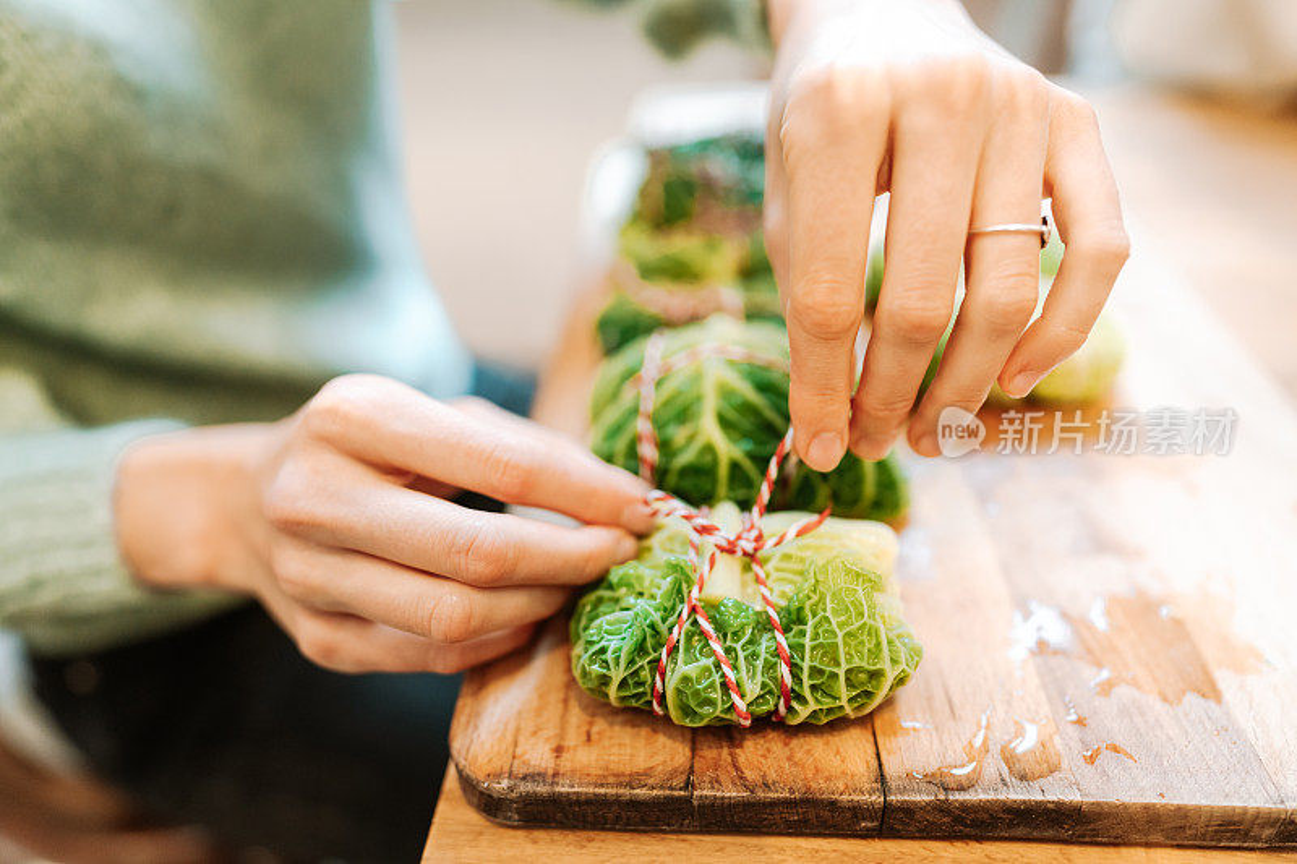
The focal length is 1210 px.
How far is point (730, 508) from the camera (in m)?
0.324
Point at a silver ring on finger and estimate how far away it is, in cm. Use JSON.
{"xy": [1020, 229], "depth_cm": 25.9}
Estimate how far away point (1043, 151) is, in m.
0.260
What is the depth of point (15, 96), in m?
0.337
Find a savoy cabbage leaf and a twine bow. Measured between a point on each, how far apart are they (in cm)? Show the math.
Savoy cabbage leaf: at (811, 621), depth ~ 28.7 cm
Twine bow: at (714, 532), depth ~ 30.7 cm
Gap across the image ~ 2.9 cm
Depth gap = 30.7 - 28.7 = 2.0 cm
Distance = sqrt(gap across the image**2 + depth gap**2) = sqrt(2.9**2 + 2.0**2) = 3.5 cm
